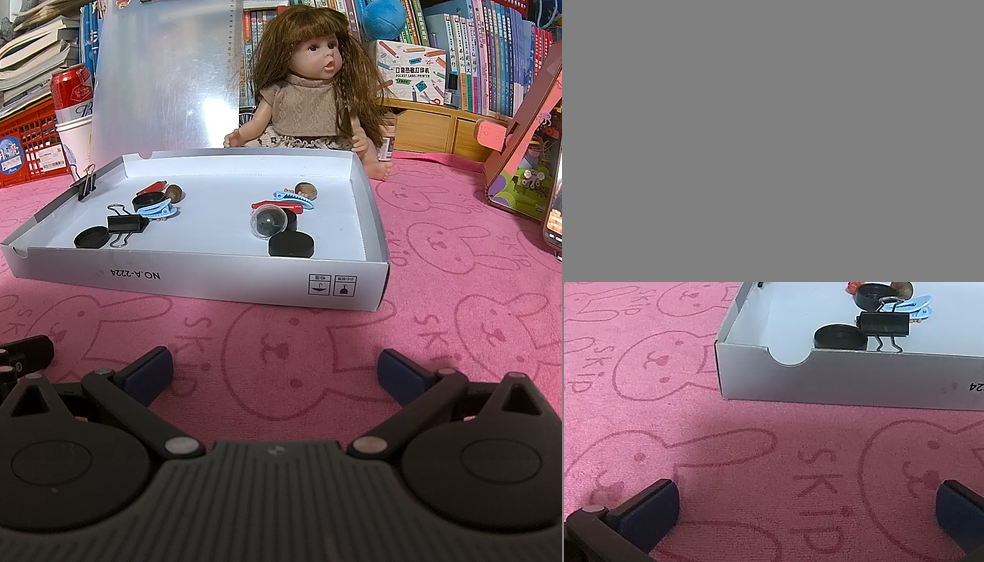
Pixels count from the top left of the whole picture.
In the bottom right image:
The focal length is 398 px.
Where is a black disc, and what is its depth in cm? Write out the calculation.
Position in the image: (839, 337)
Opposite edges: (814, 336), (867, 338)
Apparent size = sqrt((867 - 814)**2 + (338 - 336)**2) = 53 px
Actual size ~ 3.4 cm
Distance = focal length * actual size / apparent size = 398 * 3.4 / 53 = 25.5 cm
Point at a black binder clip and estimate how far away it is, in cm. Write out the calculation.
Position in the image: (884, 324)
Opposite edges: (874, 337), (908, 313)
Apparent size = sqrt((908 - 874)**2 + (337 - 313)**2) = 42 px
Actual size ~ 2.8 cm
Distance = focal length * actual size / apparent size = 398 * 2.8 / 42 = 26.5 cm
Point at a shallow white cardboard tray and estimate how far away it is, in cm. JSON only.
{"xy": [946, 390], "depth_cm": 19.5}
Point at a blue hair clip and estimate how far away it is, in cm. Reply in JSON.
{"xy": [913, 307], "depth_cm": 27.6}
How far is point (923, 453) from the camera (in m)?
0.18
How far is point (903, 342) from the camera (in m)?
0.26
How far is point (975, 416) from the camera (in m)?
0.20
